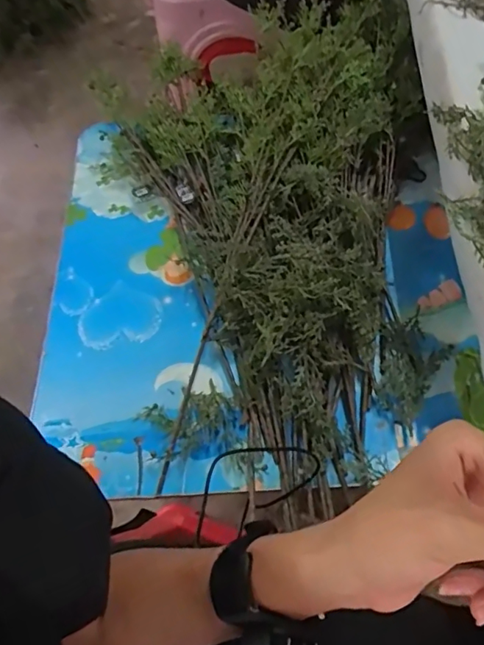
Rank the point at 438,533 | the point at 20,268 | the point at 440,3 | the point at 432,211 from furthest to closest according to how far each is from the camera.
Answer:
1. the point at 20,268
2. the point at 432,211
3. the point at 440,3
4. the point at 438,533

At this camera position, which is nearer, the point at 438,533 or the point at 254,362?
the point at 438,533

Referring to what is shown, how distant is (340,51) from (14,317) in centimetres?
100.9

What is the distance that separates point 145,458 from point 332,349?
26.1 centimetres

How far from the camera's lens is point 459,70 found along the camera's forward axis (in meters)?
0.543

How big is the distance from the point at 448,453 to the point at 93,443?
0.502 meters

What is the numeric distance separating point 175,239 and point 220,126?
193 millimetres

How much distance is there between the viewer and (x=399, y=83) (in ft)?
2.320

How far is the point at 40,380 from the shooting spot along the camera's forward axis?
0.700 meters

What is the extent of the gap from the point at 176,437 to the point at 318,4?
0.715 m

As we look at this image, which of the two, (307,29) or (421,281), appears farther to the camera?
(307,29)

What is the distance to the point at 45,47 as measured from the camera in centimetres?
164.2

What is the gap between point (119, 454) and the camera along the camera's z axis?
63.0 centimetres

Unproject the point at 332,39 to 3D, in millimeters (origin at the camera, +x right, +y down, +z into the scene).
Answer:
(140, -437, 735)

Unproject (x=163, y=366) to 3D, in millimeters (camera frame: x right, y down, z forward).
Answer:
(-99, 56, 672)

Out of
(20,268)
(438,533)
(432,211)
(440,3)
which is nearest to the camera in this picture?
(438,533)

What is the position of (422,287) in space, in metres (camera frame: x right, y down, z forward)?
(0.249, -0.049, 0.655)

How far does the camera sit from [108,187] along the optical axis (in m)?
0.792

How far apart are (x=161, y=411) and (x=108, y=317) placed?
0.527 ft

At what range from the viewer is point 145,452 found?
2.053 ft

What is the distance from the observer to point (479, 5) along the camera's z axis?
1.832 ft

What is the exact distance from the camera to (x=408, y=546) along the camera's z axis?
20.6cm

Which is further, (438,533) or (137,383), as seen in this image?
(137,383)
